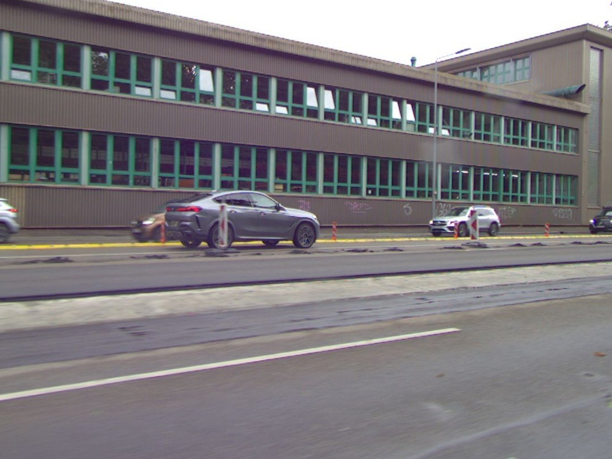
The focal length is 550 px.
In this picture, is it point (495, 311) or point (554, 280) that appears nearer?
point (495, 311)

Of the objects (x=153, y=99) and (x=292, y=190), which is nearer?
(x=153, y=99)

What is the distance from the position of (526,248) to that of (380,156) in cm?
2631

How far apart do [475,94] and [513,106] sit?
15.4 ft

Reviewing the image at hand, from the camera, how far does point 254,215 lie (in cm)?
1596

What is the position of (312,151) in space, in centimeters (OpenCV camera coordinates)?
(33, -537, 3975)

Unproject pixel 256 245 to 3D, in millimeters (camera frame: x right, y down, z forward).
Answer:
(-1332, 398, 14560)

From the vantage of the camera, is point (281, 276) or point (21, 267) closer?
point (21, 267)

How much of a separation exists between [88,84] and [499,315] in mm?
22612

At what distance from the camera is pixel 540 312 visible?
26.5 ft

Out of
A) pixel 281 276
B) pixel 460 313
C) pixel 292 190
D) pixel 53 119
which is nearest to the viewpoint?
pixel 460 313

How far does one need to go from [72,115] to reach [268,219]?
44.1 feet

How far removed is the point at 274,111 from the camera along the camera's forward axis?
31.5 meters

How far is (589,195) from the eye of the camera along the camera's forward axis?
5404cm

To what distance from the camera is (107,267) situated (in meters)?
9.22

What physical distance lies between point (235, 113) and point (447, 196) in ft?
60.4

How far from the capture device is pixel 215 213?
15.0 metres

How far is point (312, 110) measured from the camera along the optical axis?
111ft

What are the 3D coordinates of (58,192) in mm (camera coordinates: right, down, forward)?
(-11288, -1603, 23983)

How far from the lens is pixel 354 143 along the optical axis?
117 ft

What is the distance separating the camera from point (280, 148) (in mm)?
39427

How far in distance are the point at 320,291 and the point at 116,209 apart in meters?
19.1

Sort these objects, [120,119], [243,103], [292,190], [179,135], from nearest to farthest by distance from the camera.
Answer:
[120,119]
[179,135]
[243,103]
[292,190]
